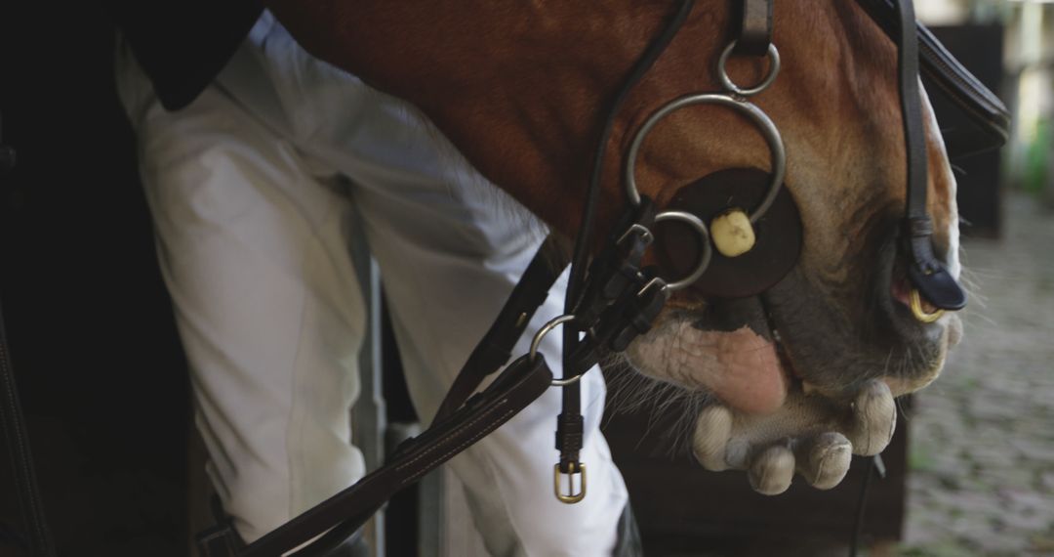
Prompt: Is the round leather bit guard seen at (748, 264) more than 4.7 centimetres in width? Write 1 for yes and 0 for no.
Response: 1

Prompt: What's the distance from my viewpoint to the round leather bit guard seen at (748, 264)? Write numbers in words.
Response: Ninety-four centimetres.

